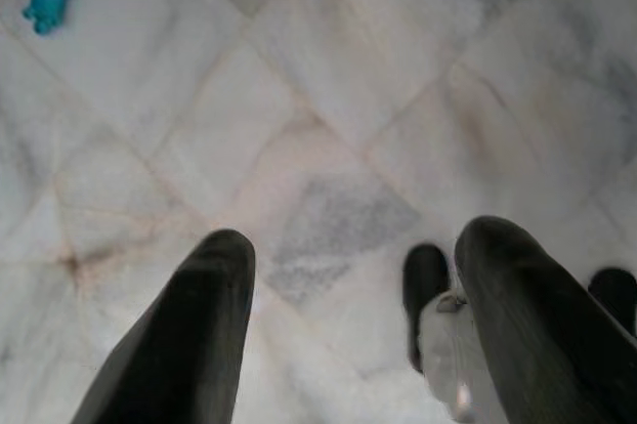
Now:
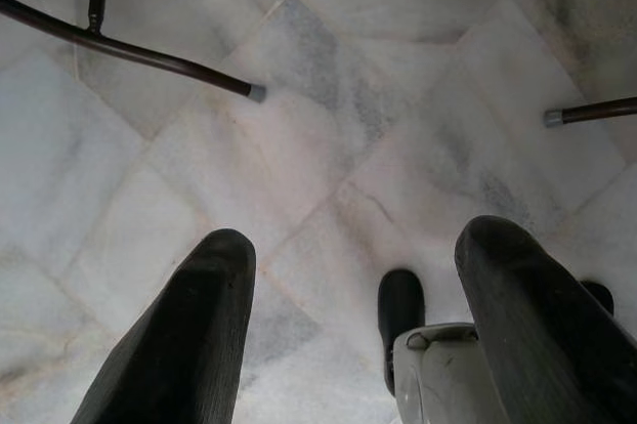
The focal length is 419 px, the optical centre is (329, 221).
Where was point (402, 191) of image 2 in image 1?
[518, 74]
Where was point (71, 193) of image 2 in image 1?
[164, 71]
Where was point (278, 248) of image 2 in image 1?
[380, 132]
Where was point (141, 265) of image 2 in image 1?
[234, 147]
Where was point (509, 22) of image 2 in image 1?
out of view
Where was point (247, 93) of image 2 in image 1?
out of view
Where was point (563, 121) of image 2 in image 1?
out of view
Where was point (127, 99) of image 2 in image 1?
out of view
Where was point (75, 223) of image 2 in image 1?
[167, 103]
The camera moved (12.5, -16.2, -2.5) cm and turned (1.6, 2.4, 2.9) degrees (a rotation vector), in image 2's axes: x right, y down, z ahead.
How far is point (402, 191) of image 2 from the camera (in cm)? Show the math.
In image 1: (518, 74)
Lens distortion: small
Without the rotation = (518, 74) rotated by (-1.6, -2.4, -2.9) degrees = (488, 81)
Shift in y = 81 − 191 = -110 px
Pixels from centre = 81 − 221 = -140 px
Depth = (focal length × move down − pixels from centre × move ahead) ÷ shift = (419 × (-16.2) − (-140) × (-2.5)) ÷ (-110) = (-6787.8 − 350) ÷ (-110) = -7137.8 ÷ (-110) = 64.9 cm
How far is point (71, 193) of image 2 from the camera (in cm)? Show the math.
In image 1: (164, 71)
Lens distortion: small
Without the rotation = (164, 71) rotated by (-1.6, -2.4, -2.9) degrees = (138, 91)
Shift in y = 91 − 193 = -102 px
Pixels from centre = 91 − 221 = -130 px
Depth = (focal length × move down − pixels from centre × move ahead) ÷ shift = (419 × (-16.2) − (-130) × (-2.5)) ÷ (-102) = (-6787.8 − 325) ÷ (-102) = -7112.8 ÷ (-102) = 69.7 cm
